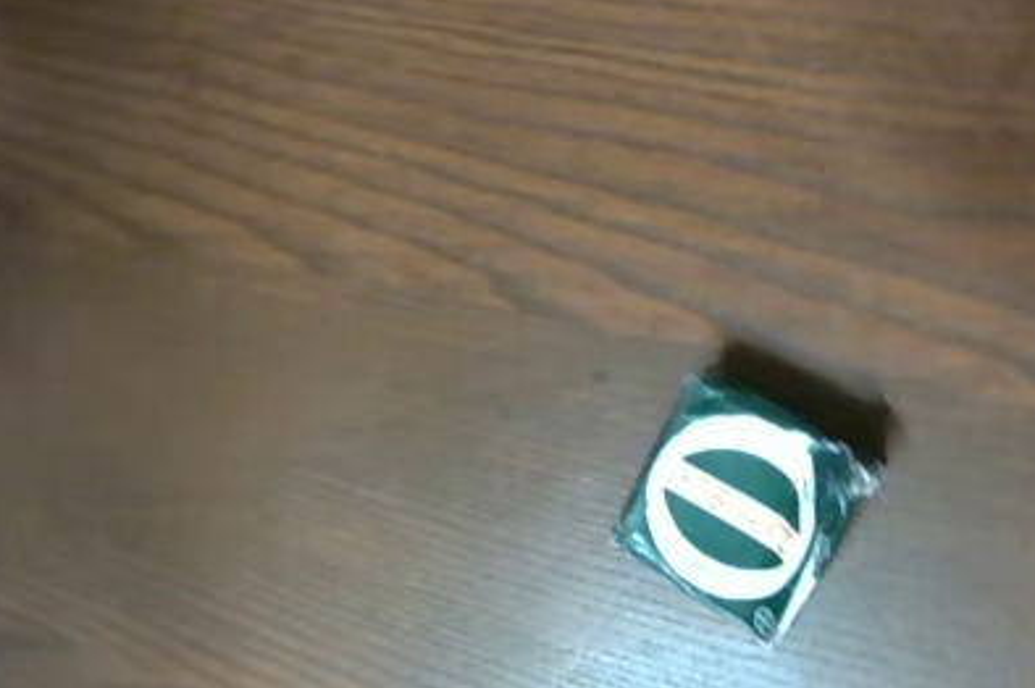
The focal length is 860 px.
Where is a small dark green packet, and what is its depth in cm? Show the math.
Location: (752, 487)
Edges: (655, 450), (829, 558)
Apparent size = √((829 − 655)² + (558 − 450)²) = 205 px
Real size ≈ 6.1 cm
Depth = focal length × real size / apparent size = 860 × 6.1 / 205 = 25.6 cm
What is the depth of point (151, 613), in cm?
36.2
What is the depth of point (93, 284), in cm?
35.7
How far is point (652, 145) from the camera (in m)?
0.281
